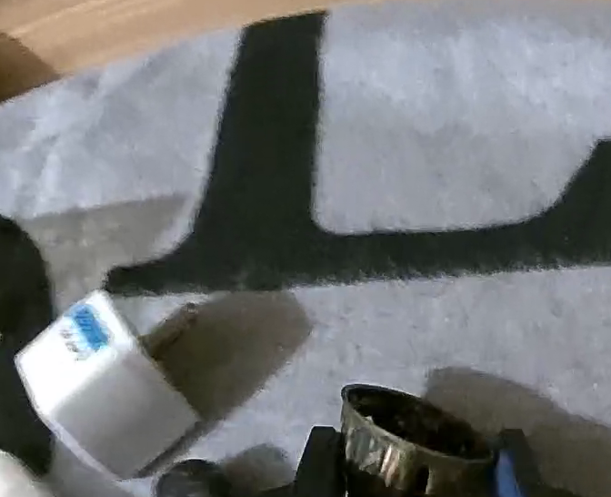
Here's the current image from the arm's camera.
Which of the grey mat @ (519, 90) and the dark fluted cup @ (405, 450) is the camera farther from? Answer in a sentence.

That's the grey mat.

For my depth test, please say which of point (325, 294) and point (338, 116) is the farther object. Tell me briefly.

point (338, 116)

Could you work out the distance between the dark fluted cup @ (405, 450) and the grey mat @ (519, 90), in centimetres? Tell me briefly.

~14.4 cm

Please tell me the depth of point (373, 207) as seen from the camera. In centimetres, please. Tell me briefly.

Roughly 17.4 cm from the viewpoint.

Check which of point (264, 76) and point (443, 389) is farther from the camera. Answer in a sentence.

The more distant is point (264, 76).

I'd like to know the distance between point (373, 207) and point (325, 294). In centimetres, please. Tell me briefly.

3.3 cm or so.

